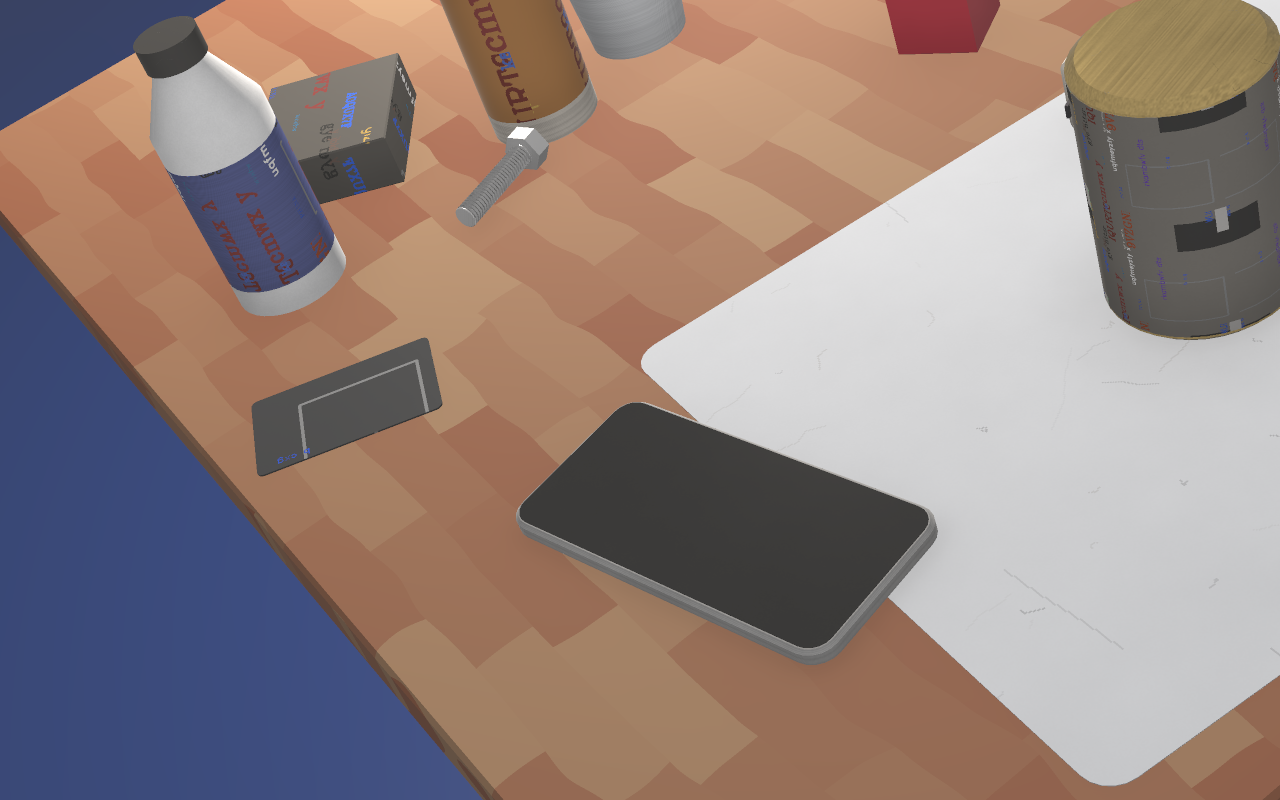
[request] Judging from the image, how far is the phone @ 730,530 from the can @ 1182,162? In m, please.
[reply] 0.206 metres.
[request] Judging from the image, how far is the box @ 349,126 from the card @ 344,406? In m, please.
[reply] 0.194 metres.
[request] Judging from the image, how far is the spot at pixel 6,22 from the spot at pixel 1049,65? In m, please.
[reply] 2.495 metres.
